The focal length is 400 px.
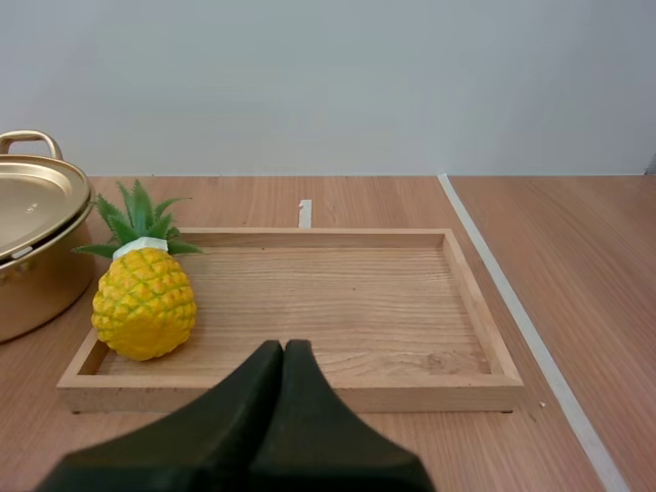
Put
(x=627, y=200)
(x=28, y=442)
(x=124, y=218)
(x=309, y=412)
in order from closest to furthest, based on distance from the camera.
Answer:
1. (x=309, y=412)
2. (x=28, y=442)
3. (x=124, y=218)
4. (x=627, y=200)

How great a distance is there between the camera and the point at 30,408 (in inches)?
9.19

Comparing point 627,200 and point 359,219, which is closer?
point 359,219

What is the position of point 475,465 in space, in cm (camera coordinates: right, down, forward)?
(7.7, 11.5, 20.9)

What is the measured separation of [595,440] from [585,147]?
1.224ft

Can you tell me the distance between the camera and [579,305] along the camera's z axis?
0.306 metres

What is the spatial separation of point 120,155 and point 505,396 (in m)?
0.464

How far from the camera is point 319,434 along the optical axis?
2.47 inches

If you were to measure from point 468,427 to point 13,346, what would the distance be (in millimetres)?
301

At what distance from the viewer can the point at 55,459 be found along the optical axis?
210mm

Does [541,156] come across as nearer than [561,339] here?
No

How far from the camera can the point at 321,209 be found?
1.374ft

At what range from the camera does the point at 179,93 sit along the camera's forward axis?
42.4 centimetres

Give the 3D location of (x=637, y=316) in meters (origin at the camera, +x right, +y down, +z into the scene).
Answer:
(0.231, 0.050, 0.297)

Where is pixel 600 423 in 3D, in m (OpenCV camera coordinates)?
(0.157, 0.101, 0.228)

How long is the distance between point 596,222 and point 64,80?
1.873 ft

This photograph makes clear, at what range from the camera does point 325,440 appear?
0.061 metres

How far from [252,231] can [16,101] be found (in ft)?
1.044

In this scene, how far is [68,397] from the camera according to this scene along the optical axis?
8.77 inches

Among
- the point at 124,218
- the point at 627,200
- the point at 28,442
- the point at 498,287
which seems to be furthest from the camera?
the point at 627,200

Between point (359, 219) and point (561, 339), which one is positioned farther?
point (359, 219)

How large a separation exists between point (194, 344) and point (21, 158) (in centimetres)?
23.2

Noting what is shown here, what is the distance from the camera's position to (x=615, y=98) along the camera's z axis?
43.7 centimetres
